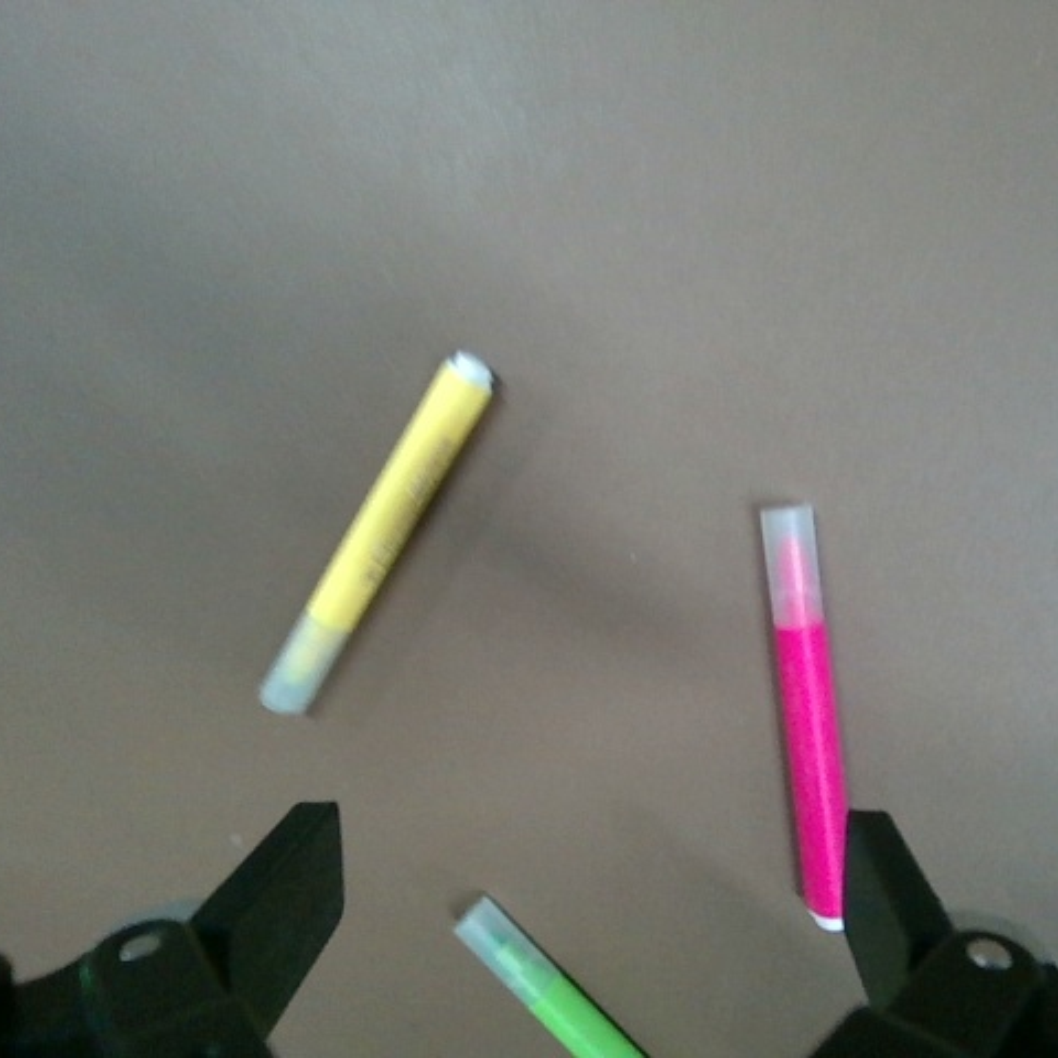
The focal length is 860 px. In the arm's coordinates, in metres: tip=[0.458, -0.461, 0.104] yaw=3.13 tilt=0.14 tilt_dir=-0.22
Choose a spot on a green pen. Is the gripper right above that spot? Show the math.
Green pen: at (556, 1001)
Where the gripper would land: (662, 712)
Gap right in the image ≈ -0.036 m
Gap up in the image ≈ -0.097 m
Image right, in the arm's axes = (cos(yaw), sin(yaw)) = (cos(3.13), sin(3.13)) = (-1.000, 0.012)
Image up, in the arm's axes = (-sin(yaw), cos(yaw)) = (-0.012, -1.000)
Move = gap right · image right + gap up · image up = -0.036 · (-1.000, 0.012) + (-0.097) · (-0.012, -1.000) = (0.037, 0.097) m
Target = tip + move = (0.458, -0.461) + (0.037, 0.097) = (0.495, -0.364) m
Distance to move = √(0.037² + 0.097²) = 0.104 m
Lined up (within 0.02 m)? 0.104 ≥ 0.02, so no
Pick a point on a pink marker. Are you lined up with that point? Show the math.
Pink marker: at (790, 541)
Where the gripper would land: (662, 712)
Gap right in the image ≈ 0.040 m
Gap up in the image ≈ 0.054 m
Image right, in the arm's axes = (cos(yaw), sin(yaw)) = (cos(3.13), sin(3.13)) = (-1.000, 0.012)
Image up, in the arm's axes = (-sin(yaw), cos(yaw)) = (-0.012, -1.000)
Move = gap right · image right + gap up · image up = 0.040 · (-1.000, 0.012) + 0.054 · (-0.012, -1.000) = (-0.041, -0.054) m
Target = tip + move = (0.458, -0.461) + (-0.041, -0.054) = (0.417, -0.515) m
Distance to move = √((-0.041)² + (-0.054)²) = 0.068 m
Lined up (within 0.02 m)? 0.068 ≥ 0.02, so no
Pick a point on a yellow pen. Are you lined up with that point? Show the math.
Yellow pen: at (461, 386)
Where the gripper would land: (662, 712)
Gap right in the image ≈ -0.058 m
Gap up in the image ≈ 0.102 m
Image right, in the arm's axes = (cos(yaw), sin(yaw)) = (cos(3.13), sin(3.13)) = (-1.000, 0.012)
Image up, in the arm's axes = (-sin(yaw), cos(yaw)) = (-0.012, -1.000)
Move = gap right · image right + gap up · image up = -0.058 · (-1.000, 0.012) + 0.102 · (-0.012, -1.000) = (0.057, -0.103) m
Target = tip + move = (0.458, -0.461) + (0.057, -0.103) = (0.515, -0.564) m
Distance to move = √(0.057² + (-0.103)²) = 0.118 m
Lined up (within 0.02 m)? 0.118 ≥ 0.02, so no
